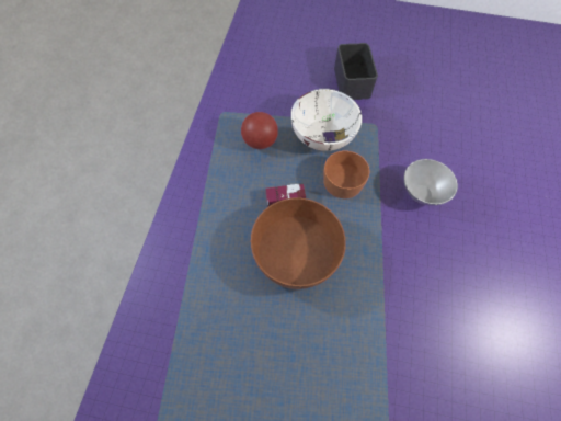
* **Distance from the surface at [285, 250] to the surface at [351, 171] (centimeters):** 19.2
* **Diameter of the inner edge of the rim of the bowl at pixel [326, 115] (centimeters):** 11.9
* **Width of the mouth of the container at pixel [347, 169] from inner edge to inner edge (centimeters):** 7.4
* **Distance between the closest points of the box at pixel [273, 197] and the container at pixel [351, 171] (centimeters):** 3.8
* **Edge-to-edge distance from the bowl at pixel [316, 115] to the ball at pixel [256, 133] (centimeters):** 2.6
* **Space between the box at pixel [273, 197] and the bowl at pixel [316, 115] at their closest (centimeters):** 6.9
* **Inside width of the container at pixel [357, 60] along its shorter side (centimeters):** 5.9
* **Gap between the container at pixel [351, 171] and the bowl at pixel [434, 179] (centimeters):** 5.7
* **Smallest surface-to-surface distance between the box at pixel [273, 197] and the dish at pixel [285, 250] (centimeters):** 1.5
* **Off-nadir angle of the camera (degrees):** 27
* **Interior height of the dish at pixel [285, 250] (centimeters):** 4.5
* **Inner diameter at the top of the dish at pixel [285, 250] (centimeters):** 14.0
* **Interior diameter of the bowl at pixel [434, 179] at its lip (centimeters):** 8.4
